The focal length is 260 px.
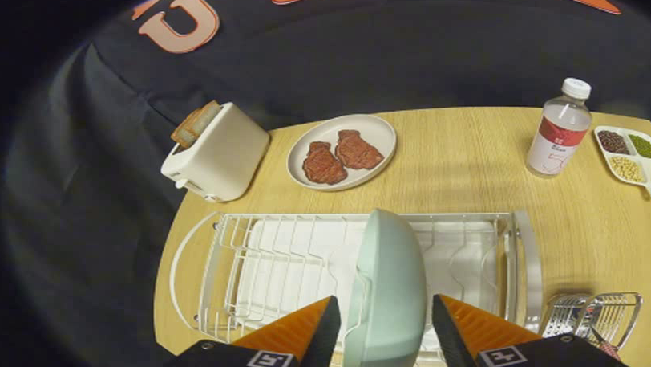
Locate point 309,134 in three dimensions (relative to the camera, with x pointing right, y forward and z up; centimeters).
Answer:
(-3.1, 47.5, 10.3)

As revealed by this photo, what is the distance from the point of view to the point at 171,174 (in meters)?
0.423

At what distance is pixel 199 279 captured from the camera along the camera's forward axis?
42.9cm

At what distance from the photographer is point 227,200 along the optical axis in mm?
486

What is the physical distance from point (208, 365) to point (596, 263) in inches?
15.39

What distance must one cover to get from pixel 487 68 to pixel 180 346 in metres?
0.843

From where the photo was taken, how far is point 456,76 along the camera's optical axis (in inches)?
15.67

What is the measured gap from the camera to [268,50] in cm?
46.3

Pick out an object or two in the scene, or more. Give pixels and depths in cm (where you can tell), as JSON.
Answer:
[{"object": "tabletop", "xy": [465, 152], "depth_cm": 34.2}, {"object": "small white divided tray", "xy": [636, 155]}, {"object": "white toaster", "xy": [216, 152], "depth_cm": 43.1}, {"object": "clear bottle", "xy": [558, 128]}, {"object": "small metal wire basket", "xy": [596, 316]}, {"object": "pale round dish", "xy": [341, 150], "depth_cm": 42.9}]

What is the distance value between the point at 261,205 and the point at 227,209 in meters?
0.092

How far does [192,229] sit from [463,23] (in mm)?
644

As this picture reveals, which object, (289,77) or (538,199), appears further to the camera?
(289,77)

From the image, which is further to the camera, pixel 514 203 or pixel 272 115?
pixel 272 115

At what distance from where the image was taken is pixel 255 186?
489mm

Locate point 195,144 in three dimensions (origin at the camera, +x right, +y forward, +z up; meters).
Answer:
(-0.228, 0.412, 0.080)

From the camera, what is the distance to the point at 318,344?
0.328 ft

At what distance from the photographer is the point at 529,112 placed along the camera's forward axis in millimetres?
330

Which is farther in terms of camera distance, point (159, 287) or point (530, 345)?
point (159, 287)
